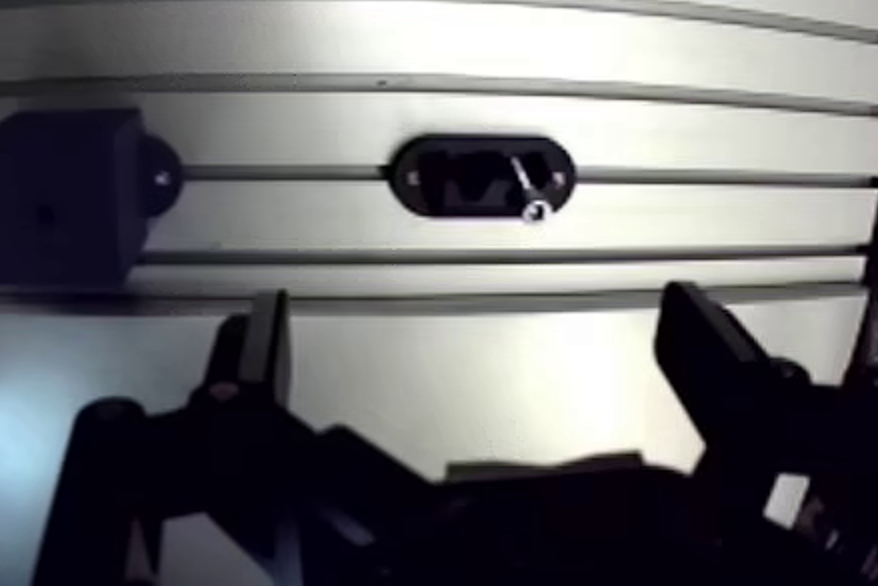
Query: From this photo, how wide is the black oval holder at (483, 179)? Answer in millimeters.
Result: 45mm
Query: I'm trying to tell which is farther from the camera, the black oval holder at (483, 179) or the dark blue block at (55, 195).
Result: The black oval holder
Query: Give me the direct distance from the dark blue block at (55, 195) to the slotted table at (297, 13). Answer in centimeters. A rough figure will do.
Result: 15cm
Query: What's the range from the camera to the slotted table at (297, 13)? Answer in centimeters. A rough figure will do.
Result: 39cm
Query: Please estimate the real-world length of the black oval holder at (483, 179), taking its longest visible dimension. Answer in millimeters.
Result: 110mm
